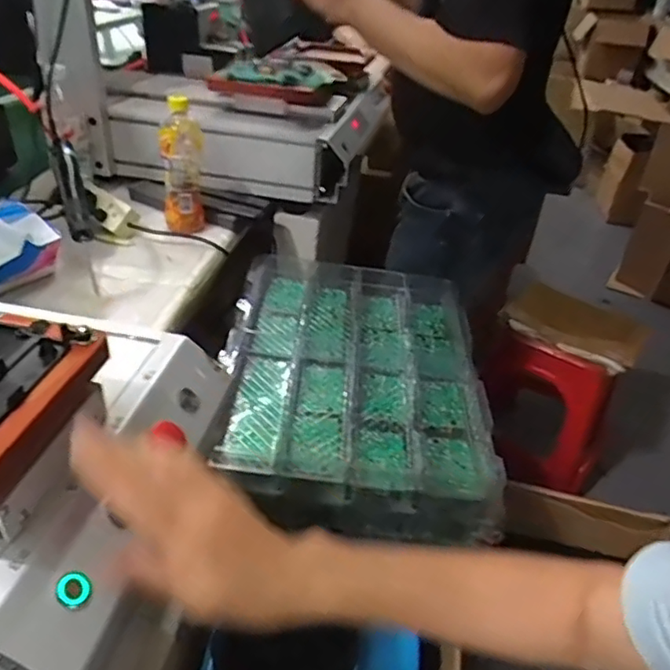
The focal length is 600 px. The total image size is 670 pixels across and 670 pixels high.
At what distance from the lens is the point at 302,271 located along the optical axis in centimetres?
105.2

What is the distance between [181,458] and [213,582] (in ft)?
0.29

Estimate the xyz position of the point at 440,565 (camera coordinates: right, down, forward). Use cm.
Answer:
(7.4, 16.1, 41.4)

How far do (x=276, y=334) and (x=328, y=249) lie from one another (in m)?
0.91

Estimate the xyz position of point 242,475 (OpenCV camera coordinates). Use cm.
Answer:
(-10.7, 16.3, 68.6)

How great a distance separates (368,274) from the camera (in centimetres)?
103.7

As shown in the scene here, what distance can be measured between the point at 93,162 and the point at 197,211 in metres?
0.25

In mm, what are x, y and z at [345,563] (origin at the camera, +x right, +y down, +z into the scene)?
(7, 155, 402)

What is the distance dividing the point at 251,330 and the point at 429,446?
1.021 feet

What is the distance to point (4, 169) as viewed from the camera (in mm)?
1120

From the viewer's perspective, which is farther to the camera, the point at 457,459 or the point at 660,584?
the point at 457,459

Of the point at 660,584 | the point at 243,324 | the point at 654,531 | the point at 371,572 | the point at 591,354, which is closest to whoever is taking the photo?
the point at 660,584

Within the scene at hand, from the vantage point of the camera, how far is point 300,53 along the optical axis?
1279 mm

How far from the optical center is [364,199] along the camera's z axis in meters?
1.59

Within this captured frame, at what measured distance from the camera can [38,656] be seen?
12.68 inches

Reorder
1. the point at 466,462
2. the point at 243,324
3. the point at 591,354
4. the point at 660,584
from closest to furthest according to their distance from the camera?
the point at 660,584, the point at 466,462, the point at 243,324, the point at 591,354

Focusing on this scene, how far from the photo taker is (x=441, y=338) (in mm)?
955

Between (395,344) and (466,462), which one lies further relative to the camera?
(395,344)

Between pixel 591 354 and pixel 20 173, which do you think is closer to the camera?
pixel 20 173

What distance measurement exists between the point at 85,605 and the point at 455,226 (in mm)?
857

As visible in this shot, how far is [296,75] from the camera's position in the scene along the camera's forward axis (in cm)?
105.7

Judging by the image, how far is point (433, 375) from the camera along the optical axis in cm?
87.7

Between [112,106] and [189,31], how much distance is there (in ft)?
0.70
